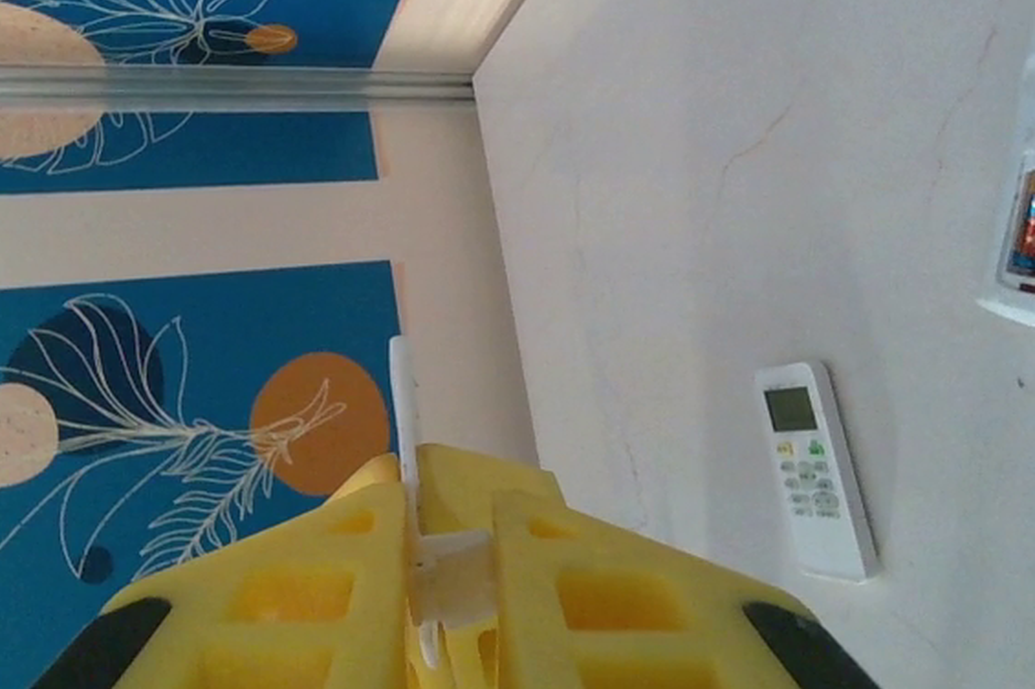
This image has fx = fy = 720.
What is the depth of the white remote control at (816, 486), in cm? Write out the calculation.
True size: about 12.7 cm
Opposite edges: (785, 367), (841, 578)
Apparent size = sqrt((841 - 785)^2 + (578 - 367)^2) = 218 px
Depth = focal length * true size / apparent size = 720 * 12.7 / 218 = 41.9 cm
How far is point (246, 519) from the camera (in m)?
0.774
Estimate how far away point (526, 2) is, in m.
0.789
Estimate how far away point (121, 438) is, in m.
0.759
